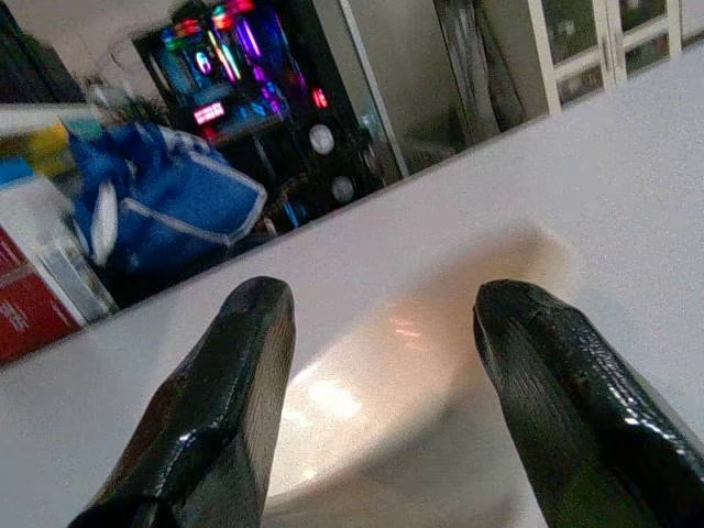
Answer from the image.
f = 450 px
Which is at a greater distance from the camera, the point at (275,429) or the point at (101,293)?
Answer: The point at (101,293) sits farther back.
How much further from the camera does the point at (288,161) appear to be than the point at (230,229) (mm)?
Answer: Something like 198 mm.
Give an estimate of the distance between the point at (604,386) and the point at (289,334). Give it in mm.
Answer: Somewhere around 60 mm.
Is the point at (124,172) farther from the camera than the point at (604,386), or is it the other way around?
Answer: The point at (124,172) lies farther out.
